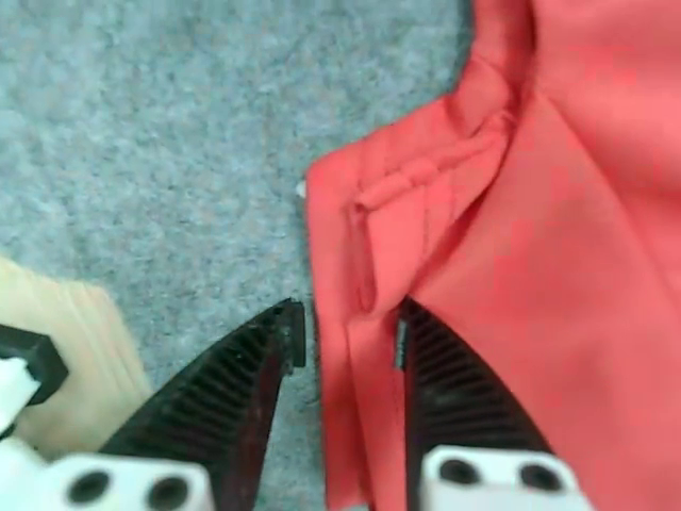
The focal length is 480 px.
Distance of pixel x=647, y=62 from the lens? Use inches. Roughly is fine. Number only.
4
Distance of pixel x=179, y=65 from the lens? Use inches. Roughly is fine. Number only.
4
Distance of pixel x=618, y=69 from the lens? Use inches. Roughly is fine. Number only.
4
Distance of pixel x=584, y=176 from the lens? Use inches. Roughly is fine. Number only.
4
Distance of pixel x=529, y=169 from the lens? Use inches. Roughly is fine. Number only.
4
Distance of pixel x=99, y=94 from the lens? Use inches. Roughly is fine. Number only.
4
